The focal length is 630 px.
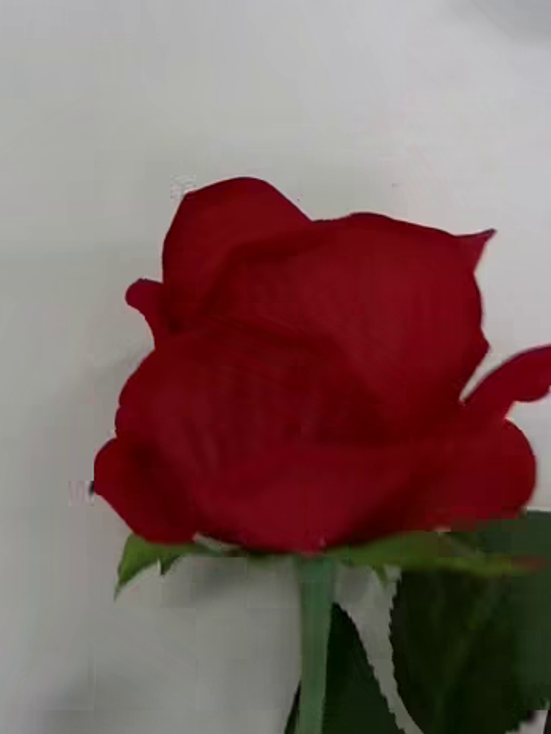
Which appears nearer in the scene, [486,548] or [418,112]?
[486,548]

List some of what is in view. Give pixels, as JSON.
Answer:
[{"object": "rose", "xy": [320, 371]}]

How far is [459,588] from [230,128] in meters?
0.14

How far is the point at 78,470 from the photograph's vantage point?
5.74 inches

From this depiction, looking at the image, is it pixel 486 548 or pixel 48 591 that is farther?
pixel 486 548

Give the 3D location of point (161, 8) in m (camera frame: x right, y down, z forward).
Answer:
(-0.032, -0.099, 0.177)

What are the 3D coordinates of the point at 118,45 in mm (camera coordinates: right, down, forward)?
(-42, -86, 172)

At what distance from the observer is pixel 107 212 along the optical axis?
161 mm

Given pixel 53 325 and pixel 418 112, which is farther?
pixel 418 112

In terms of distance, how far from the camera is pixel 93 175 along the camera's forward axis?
16.2cm

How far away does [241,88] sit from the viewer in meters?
0.18

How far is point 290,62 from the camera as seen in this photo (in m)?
0.18

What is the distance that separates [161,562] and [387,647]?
62 mm

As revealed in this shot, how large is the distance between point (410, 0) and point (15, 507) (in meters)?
0.19

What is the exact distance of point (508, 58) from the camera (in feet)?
0.67

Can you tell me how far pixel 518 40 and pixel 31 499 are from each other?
20.2cm

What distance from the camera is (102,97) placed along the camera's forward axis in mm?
167

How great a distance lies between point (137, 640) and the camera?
0.14 m
